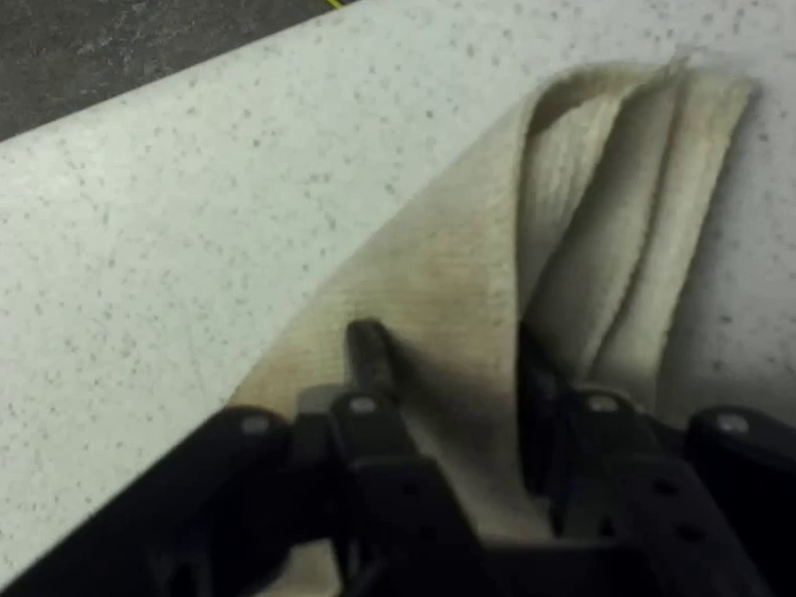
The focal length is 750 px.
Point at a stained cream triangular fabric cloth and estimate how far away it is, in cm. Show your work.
Position in the image: (547, 235)
Edges: (426, 189), (654, 378)
Size in the image = √((654 − 426)² + (378 − 189)²) = 296 px
True size ≈ 6.2 cm
Distance = focal length × true size ÷ size in the image = 750 × 6.2 ÷ 296 = 15.7 cm
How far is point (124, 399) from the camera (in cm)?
22.0
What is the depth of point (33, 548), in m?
0.241
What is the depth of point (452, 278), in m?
0.151
